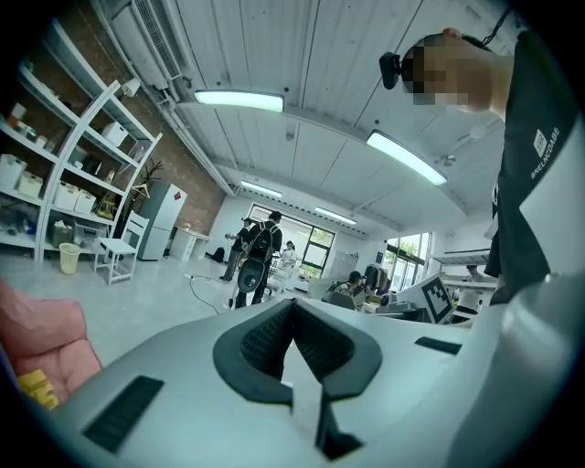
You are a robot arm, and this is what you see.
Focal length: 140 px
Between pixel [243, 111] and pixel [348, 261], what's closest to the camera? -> pixel [243, 111]
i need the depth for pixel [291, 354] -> 1.44 m
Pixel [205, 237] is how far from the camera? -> 4.06 m
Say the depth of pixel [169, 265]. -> 2.44 m
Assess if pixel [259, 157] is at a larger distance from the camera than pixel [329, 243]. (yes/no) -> no
